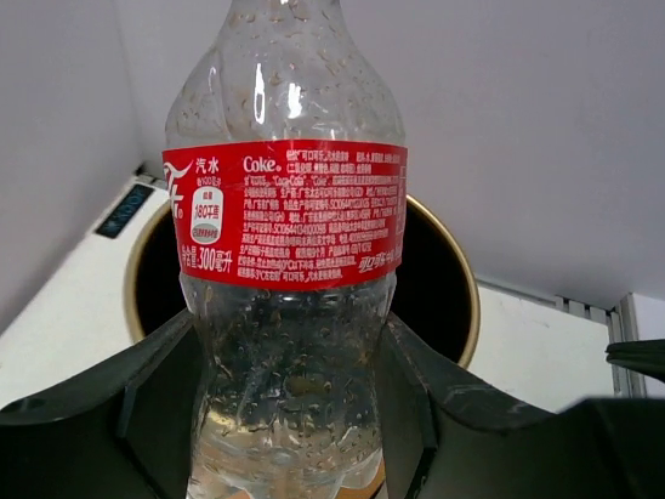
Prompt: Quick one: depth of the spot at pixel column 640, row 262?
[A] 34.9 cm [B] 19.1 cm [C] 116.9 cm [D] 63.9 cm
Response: D

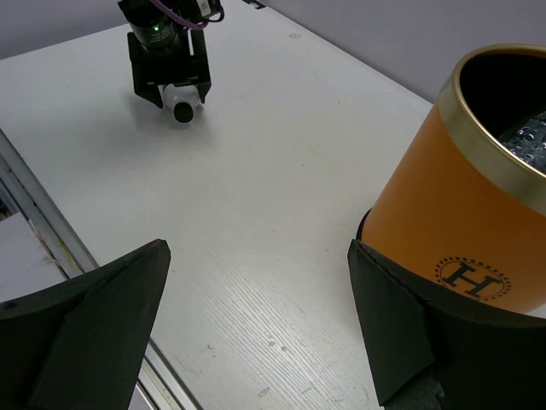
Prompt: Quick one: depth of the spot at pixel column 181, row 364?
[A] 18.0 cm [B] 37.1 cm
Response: B

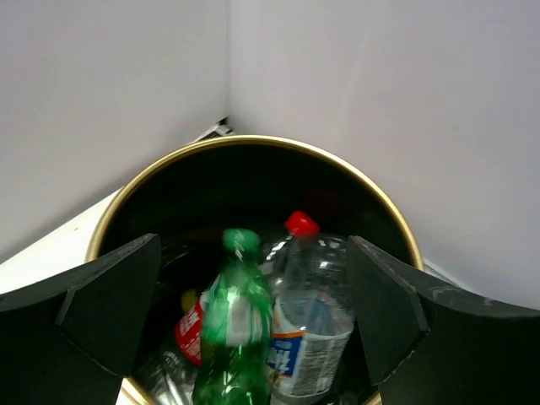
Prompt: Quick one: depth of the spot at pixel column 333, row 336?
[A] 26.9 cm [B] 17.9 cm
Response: A

